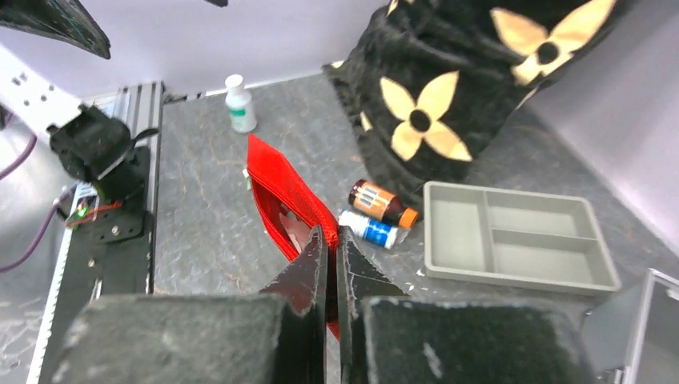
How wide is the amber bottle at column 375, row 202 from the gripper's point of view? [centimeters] approx. 4.1 cm
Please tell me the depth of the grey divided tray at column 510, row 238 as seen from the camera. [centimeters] approx. 48.5 cm
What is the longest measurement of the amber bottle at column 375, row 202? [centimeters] approx. 10.1 cm
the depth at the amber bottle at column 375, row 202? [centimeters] approx. 49.2 cm
